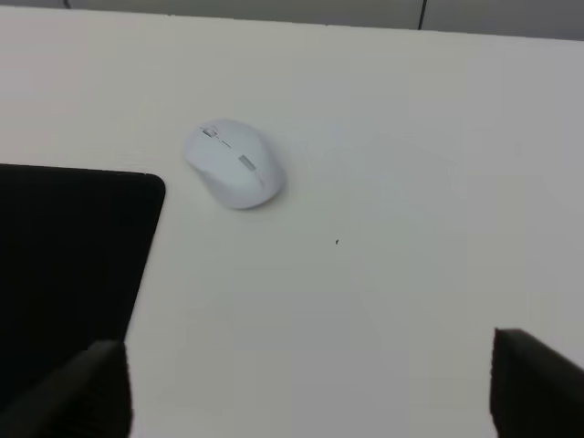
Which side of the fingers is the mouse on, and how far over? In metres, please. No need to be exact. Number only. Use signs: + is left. 0.05
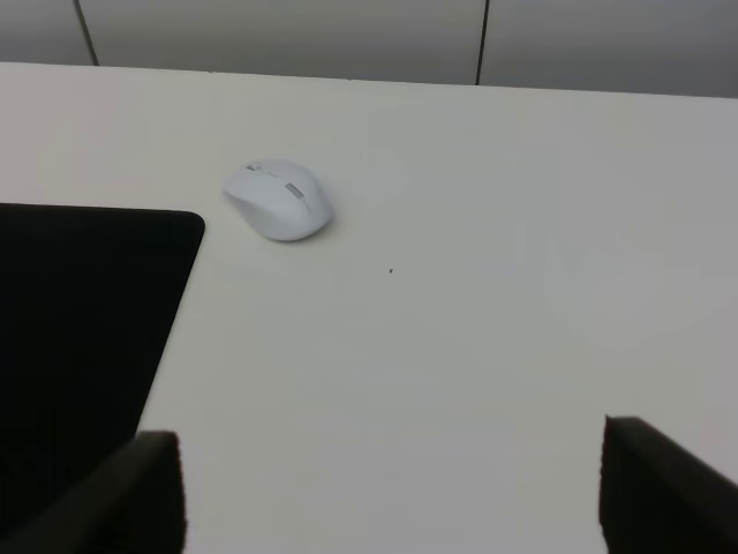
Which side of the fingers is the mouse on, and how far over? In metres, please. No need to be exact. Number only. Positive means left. 0.07
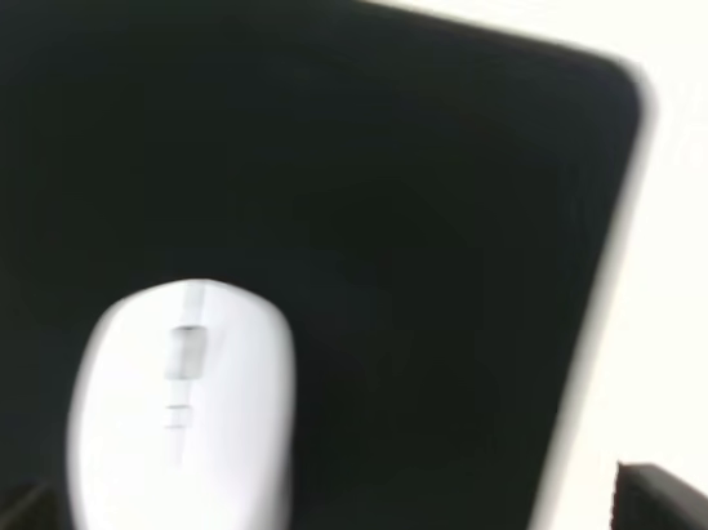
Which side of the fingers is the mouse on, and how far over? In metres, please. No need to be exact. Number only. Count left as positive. 0.04
